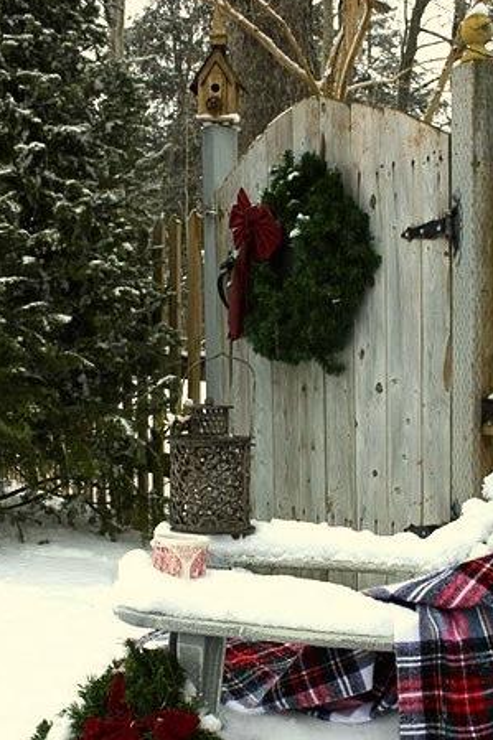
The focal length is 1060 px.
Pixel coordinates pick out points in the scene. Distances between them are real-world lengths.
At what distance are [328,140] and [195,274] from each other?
49.0 inches

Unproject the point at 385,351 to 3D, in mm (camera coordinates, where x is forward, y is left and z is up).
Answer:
(4244, -556, 73)

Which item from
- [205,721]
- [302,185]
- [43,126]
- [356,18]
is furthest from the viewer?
[356,18]

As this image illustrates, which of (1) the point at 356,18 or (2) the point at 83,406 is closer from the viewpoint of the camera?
(2) the point at 83,406

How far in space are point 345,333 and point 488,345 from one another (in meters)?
0.79

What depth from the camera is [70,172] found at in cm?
553

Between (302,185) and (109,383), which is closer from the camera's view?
(302,185)

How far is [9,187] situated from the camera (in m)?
5.27

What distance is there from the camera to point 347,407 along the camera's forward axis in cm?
447

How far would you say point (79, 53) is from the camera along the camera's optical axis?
563cm

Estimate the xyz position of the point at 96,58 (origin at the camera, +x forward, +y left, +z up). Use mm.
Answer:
(5796, 815, 1691)

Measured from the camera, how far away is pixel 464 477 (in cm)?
386

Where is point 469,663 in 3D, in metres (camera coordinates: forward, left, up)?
(2.03, -0.43, -0.57)

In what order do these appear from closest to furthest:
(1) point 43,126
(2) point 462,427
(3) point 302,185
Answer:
(2) point 462,427 < (3) point 302,185 < (1) point 43,126

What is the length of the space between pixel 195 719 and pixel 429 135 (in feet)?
8.59

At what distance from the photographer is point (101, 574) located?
4917mm

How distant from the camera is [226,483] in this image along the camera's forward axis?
3.11 metres

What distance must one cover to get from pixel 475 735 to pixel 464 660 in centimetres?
14

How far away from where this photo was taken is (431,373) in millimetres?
4007

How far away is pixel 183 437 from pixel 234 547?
1.62 ft

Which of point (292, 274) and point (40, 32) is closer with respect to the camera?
point (292, 274)

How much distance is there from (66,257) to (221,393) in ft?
3.40

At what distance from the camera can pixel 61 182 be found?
5351 mm
